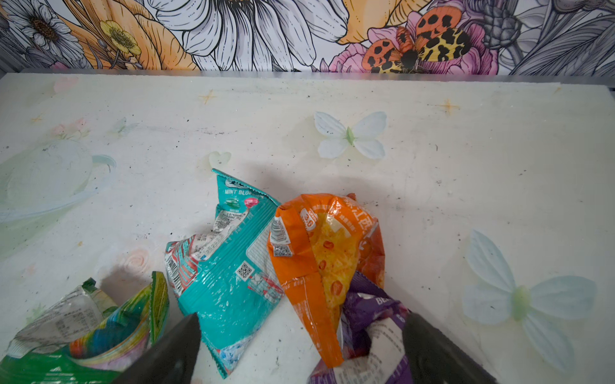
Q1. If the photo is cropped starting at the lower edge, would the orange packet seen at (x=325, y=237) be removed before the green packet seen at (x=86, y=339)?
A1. No

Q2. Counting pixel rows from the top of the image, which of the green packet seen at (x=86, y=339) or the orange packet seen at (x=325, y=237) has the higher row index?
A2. The green packet

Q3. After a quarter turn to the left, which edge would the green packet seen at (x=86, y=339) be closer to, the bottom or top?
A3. Bottom

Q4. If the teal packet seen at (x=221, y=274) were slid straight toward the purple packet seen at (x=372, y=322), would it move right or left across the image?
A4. Right

